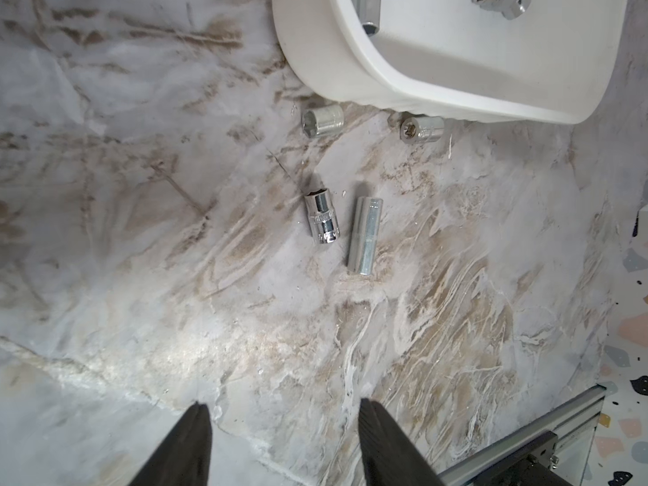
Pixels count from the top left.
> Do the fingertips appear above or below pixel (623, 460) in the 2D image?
above
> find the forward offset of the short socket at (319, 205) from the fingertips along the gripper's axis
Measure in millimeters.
103 mm
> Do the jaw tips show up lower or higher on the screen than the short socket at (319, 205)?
lower
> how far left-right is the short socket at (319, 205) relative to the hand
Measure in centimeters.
1.9 cm to the right
